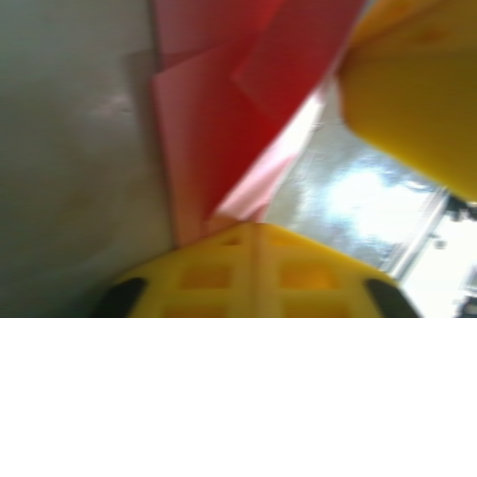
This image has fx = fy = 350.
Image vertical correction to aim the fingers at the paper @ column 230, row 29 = Up
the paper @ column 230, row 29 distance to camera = 7 centimetres
